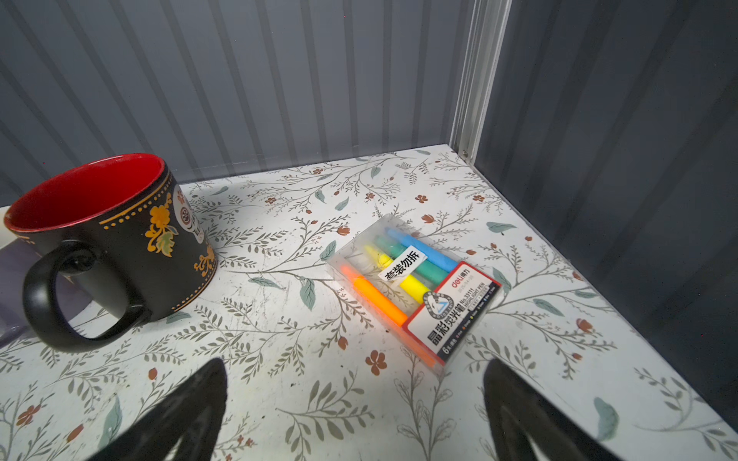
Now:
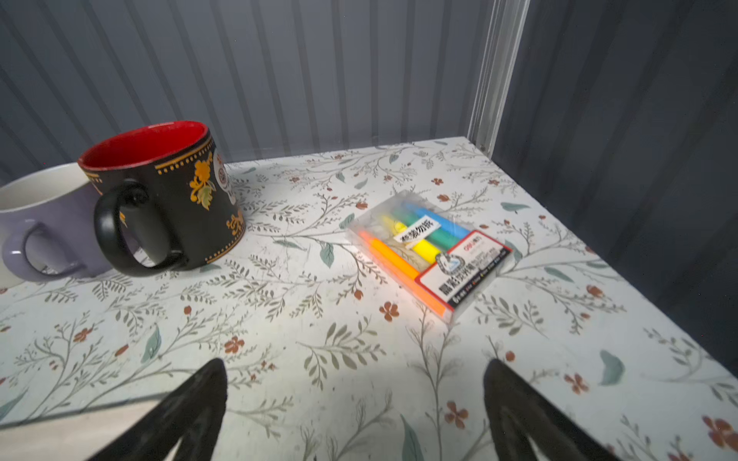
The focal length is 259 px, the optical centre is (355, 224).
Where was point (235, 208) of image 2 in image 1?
[203, 245]
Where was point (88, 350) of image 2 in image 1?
[35, 435]
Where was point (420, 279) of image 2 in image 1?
[407, 326]
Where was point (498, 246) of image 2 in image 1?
[487, 280]
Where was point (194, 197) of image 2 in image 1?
[152, 247]
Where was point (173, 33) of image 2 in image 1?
[123, 42]
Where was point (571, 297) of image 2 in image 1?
[562, 335]
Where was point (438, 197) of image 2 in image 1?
[423, 218]
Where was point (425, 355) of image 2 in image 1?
[416, 416]
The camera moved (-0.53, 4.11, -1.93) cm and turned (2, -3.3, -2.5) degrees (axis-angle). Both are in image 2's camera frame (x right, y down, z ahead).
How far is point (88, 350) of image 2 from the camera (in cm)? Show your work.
In image 1: (35, 435)
Lens distortion: small, but non-square pixels can throw off triangulation
Estimated depth ≈ 21.1 cm
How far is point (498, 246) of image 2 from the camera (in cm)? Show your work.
In image 1: (487, 280)
Lens distortion: small
With the camera's turn undone = (487, 280) rotated by (-2, 3.3, 2.5) degrees = (505, 298)
Disparity in y = 298 − 246 = 52 px
Pixels from centre = 298 − 224 = 74 px
Depth = (focal length × move down − pixels from centre × move ahead) / disparity = (259 × 4.11 − 74 × (-1.93)) / 52 = (1064.49 − (-142.82)) / 52 = 1207.31 / 52 = 23.2 cm
